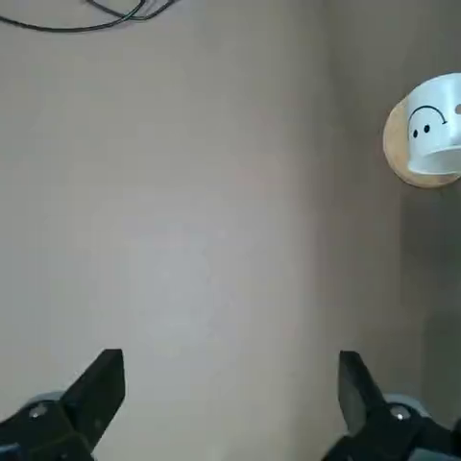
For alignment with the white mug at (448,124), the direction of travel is right.
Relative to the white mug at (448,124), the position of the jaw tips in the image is lower.
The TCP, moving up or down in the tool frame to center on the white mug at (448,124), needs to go 5 inches up.
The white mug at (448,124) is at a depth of 15 inches.
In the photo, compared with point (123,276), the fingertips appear lower.
